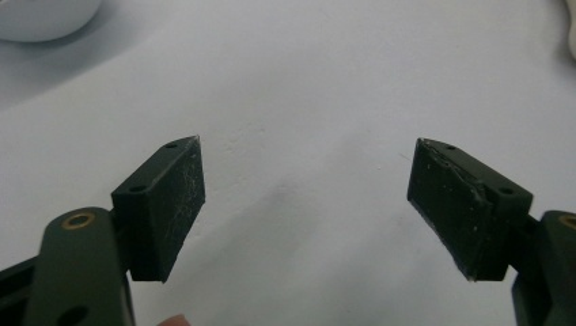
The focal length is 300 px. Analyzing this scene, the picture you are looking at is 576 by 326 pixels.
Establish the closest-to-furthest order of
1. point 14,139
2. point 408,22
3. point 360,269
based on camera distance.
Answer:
point 360,269 → point 14,139 → point 408,22

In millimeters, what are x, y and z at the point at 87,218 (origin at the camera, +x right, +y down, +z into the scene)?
(-50, 14, 73)

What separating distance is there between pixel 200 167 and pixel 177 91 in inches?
3.06

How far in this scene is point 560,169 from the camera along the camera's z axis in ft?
0.488

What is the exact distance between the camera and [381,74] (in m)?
0.172

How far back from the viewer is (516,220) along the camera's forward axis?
0.072 meters

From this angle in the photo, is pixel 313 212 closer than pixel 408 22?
Yes

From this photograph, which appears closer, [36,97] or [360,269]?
[360,269]

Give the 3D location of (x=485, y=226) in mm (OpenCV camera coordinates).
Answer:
(49, 16, 73)

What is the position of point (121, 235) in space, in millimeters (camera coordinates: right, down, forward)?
(-40, 17, 70)

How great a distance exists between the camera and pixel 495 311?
0.403 ft

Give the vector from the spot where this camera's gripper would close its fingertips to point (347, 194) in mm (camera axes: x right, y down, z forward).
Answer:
(24, 20, 35)

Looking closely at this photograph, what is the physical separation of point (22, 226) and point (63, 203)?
0.019 metres

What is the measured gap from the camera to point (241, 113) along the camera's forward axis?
0.525 ft

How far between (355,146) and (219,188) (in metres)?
0.072

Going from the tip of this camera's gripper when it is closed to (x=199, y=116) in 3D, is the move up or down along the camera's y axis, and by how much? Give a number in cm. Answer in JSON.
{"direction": "up", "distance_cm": 2.1}

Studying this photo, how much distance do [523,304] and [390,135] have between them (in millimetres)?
102

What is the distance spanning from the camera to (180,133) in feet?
0.507

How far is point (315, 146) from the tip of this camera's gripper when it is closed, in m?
0.046

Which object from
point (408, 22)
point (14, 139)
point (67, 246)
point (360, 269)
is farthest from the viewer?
point (408, 22)

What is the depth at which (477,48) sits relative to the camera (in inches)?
7.10

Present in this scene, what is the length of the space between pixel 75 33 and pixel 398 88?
7.86 inches

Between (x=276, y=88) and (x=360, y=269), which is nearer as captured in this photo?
(x=360, y=269)

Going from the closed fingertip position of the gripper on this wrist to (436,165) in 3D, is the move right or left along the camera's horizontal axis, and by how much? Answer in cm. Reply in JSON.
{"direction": "right", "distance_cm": 4.1}

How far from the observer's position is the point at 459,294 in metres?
0.125

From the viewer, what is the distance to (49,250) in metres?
0.061

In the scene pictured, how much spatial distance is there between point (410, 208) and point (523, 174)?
6.3cm
